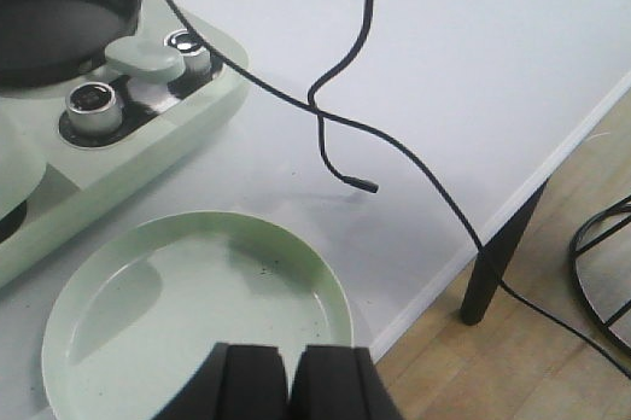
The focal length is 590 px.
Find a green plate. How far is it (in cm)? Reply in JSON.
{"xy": [193, 280], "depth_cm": 39.9}
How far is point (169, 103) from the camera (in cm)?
42.0
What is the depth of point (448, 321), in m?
1.345
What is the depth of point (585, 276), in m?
1.441
